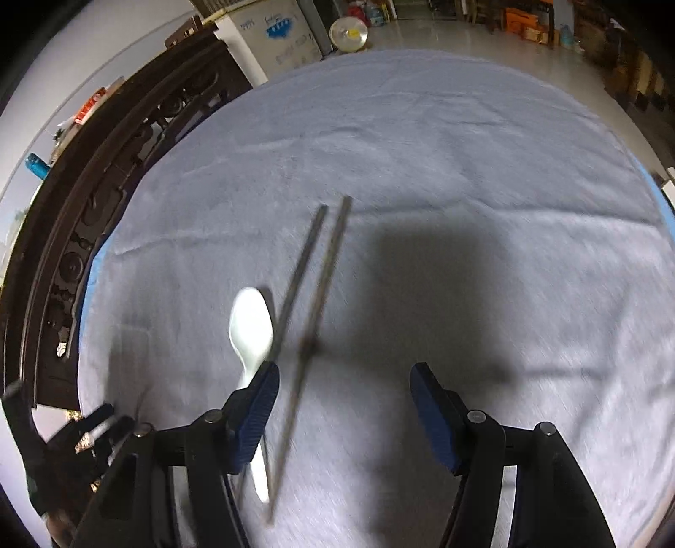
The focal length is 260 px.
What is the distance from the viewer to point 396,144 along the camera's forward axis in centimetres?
19.1

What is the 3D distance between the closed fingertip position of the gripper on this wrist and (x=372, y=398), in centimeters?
2.7

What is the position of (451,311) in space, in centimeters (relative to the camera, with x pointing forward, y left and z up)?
(13.9, -6.3, -0.9)

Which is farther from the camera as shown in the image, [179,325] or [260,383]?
[179,325]

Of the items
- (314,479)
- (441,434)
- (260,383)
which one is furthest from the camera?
(314,479)

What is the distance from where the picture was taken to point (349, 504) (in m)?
0.117

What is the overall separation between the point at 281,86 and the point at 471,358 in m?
0.452

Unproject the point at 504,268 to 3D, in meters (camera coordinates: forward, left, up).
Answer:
(0.136, -0.100, 0.017)

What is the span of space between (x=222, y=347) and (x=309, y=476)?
10.9 centimetres

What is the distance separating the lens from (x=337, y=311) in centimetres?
15.9

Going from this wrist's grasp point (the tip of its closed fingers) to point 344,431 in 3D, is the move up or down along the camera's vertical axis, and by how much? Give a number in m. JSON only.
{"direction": "down", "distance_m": 0.041}

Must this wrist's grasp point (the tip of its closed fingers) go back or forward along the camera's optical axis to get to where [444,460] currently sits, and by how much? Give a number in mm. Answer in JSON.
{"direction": "back", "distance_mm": 60}

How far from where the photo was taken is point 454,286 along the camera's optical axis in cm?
14.2

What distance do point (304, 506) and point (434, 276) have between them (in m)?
0.167

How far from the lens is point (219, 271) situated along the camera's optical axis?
200 mm

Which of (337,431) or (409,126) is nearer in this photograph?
(337,431)

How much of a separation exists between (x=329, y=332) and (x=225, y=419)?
0.297 feet

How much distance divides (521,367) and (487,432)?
0.075 m

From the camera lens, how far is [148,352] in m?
0.200

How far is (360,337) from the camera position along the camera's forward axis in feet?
0.491

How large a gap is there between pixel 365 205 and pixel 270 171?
11.3 cm

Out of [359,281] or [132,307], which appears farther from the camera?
[132,307]

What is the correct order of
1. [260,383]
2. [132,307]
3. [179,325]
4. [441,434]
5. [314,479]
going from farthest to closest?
[132,307] > [179,325] > [314,479] > [260,383] > [441,434]

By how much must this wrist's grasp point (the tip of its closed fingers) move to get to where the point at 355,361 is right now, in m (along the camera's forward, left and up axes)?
(0.016, -0.007, -0.001)

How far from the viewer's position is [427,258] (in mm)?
153

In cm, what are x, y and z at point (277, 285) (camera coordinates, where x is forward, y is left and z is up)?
(17.7, 4.5, 0.8)

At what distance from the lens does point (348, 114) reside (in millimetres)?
227
